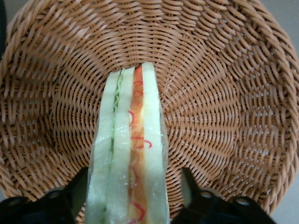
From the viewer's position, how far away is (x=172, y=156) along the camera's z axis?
0.208 meters

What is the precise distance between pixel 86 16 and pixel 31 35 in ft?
0.169

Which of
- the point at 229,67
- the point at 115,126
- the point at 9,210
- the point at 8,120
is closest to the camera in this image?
the point at 9,210

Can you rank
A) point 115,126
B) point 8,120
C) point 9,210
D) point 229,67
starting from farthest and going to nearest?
1. point 229,67
2. point 8,120
3. point 115,126
4. point 9,210

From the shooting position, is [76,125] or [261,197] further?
[76,125]

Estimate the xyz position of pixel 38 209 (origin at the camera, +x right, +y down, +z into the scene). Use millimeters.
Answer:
(-63, 53, 100)

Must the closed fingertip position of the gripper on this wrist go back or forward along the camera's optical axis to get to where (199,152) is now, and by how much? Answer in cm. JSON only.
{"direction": "forward", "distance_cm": 4.2}

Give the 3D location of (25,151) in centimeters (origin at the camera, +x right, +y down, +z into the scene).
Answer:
(-12.8, 3.8, 18.5)

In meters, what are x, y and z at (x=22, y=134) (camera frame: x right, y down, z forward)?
(-0.130, 0.020, 0.183)

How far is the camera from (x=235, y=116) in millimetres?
201

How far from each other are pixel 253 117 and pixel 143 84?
0.124m

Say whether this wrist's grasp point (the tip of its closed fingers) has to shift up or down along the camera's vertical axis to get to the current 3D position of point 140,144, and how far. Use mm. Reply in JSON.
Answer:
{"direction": "up", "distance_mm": 31}

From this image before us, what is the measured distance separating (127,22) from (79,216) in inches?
8.51

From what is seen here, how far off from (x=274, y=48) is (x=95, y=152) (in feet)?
0.556

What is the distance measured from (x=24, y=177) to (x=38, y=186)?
0.018 meters

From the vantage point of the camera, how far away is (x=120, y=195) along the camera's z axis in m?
0.110

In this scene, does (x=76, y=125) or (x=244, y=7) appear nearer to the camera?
(x=244, y=7)

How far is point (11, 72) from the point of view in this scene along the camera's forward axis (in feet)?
0.535

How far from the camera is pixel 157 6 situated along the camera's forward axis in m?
0.175

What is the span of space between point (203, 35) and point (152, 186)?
0.158m

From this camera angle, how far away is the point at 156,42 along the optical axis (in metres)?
0.191

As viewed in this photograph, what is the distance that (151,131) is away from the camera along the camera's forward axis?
0.440 feet

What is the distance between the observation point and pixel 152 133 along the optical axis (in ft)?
0.438

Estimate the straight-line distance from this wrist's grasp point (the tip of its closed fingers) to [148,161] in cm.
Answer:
4.7

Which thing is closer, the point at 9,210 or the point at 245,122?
the point at 9,210

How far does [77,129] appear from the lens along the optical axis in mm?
205

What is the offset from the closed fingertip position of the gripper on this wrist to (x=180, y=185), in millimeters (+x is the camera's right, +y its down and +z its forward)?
(47, 32, 52)
